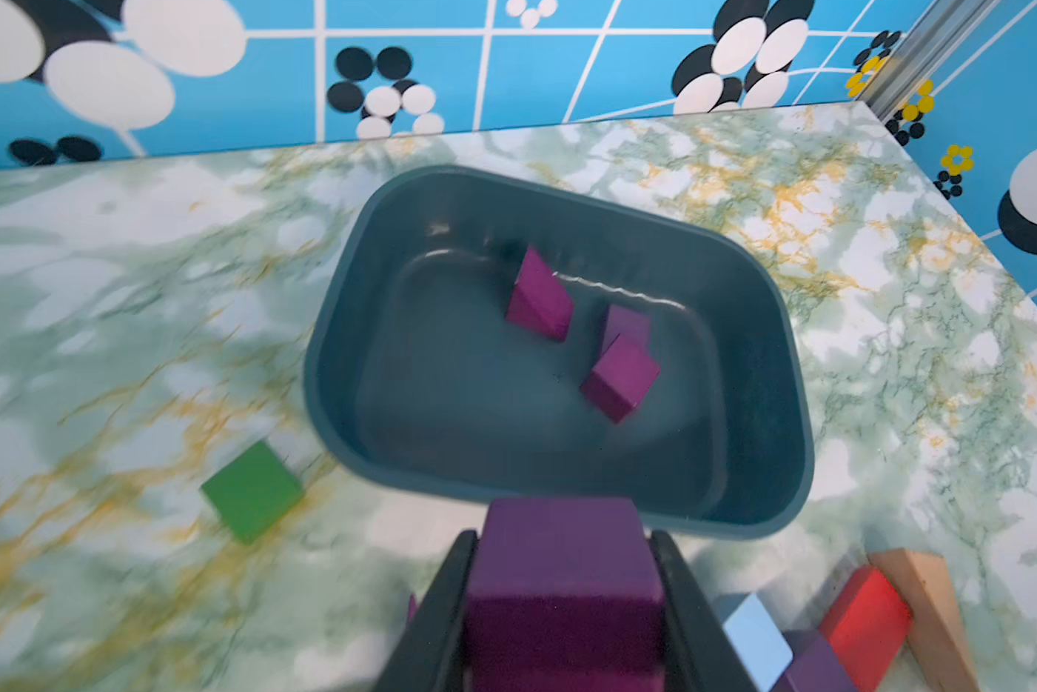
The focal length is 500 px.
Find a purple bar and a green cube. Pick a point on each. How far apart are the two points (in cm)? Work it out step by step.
Purple bar: pixel (636, 319), depth: about 32.1 cm
Green cube: pixel (252, 493), depth: about 22.3 cm
Offset across the image: about 20.0 cm
Depth offset = 32.1 - 22.3 = 9.8 cm
Distance = sqrt(offset across the image^2 + depth offset^2) = sqrt(20.0^2 + 9.8^2) = 22.3 cm
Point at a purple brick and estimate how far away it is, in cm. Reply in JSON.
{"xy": [542, 307], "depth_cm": 29.6}
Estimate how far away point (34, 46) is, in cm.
25.7
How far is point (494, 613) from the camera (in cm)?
7.3
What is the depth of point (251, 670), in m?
0.205
